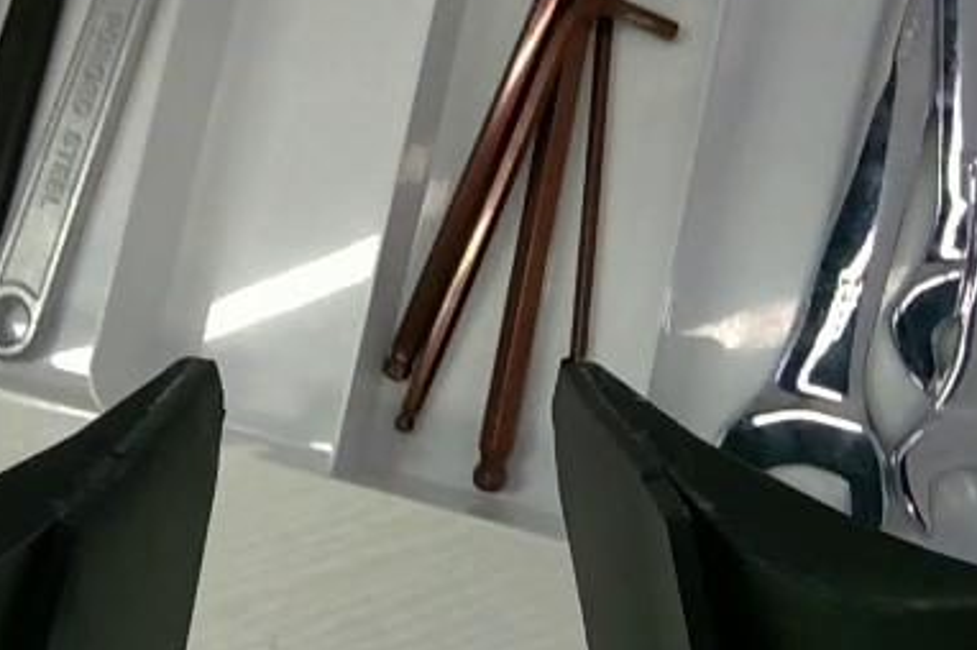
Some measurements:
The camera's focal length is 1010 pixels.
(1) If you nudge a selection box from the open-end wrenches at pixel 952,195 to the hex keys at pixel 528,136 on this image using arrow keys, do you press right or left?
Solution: left
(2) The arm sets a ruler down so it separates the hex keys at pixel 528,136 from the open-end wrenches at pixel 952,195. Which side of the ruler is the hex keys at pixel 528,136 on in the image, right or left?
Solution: left
